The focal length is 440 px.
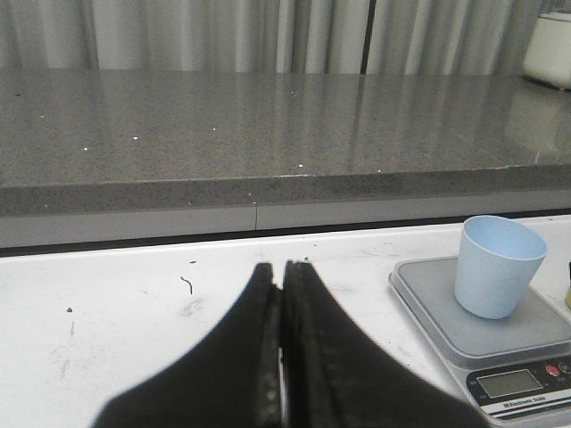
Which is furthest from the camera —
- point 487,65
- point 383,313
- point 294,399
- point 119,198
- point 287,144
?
point 487,65

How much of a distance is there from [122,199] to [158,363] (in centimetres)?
22.0

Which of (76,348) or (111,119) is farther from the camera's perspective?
(111,119)

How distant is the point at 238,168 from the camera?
1.956 ft

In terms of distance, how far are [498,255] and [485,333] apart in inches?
3.31

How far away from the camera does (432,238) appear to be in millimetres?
645

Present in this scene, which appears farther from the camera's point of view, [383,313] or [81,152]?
[81,152]

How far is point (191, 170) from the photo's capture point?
58.2 centimetres

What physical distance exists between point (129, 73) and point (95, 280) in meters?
0.673

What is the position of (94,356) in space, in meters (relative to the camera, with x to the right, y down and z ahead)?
(-0.184, 0.156, 0.423)

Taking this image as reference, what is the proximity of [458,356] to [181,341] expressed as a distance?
266 millimetres

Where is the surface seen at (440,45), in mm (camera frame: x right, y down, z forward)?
(434, -421, 1242)

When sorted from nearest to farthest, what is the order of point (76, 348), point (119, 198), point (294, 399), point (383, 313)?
point (294, 399), point (76, 348), point (383, 313), point (119, 198)

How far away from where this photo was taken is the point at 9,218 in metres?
0.535

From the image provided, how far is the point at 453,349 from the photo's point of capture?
40.7cm

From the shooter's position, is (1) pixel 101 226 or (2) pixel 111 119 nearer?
(1) pixel 101 226

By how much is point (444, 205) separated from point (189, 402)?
663 millimetres

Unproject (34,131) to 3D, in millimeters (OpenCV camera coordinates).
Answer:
(-385, -96, 675)

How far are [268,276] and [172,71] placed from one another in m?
1.074

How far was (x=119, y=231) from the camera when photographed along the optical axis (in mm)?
575

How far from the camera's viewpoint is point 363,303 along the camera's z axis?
1.672 feet

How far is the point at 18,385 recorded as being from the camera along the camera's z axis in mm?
389

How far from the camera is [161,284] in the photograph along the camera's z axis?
1.705ft
